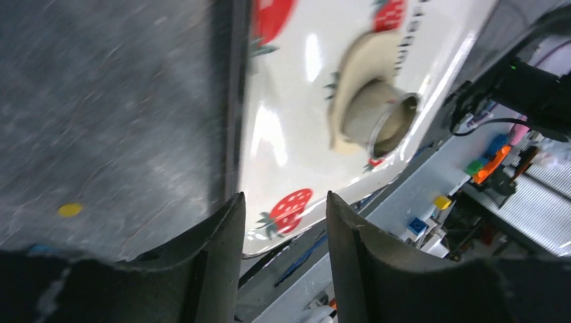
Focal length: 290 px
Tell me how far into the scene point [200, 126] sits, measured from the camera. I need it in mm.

162

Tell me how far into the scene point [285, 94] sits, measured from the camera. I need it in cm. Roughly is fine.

18

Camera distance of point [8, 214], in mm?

126

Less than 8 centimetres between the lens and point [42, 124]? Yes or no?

no

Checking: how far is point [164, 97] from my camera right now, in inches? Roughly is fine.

5

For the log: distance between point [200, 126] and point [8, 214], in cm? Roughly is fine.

9

